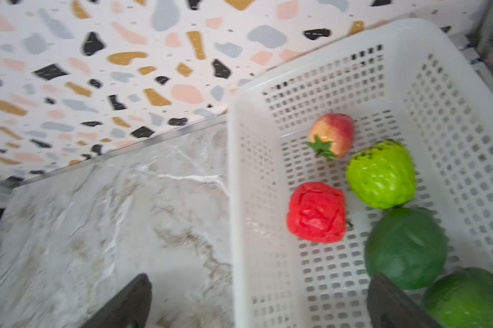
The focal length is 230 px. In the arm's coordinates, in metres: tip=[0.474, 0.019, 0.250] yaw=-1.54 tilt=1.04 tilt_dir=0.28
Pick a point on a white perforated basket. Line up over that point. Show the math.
White perforated basket: at (471, 149)
Spot straight below the gripper: (330, 290)
Error right in the picture: about 0.159 m
Error up in the picture: about 0.110 m
Picture right, in the arm's axes = (cos(yaw), sin(yaw)) = (cos(-1.54), sin(-1.54)) = (0.031, -1.000)
Picture up, in the arm's axes = (-sin(yaw), cos(yaw)) = (1.000, 0.031)
Move = error right * picture right + error up * picture up = 0.159 * (0.031, -1.000) + 0.110 * (1.000, 0.031) = (0.115, -0.156) m
New position = tip + move = (0.474, 0.019) + (0.115, -0.156) = (0.589, -0.137) m
Length of the move = sqrt(0.115^2 + (-0.156)^2) = 0.194 m
Lined up before moving (within 0.02 m)? 0.194 >= 0.02, so no
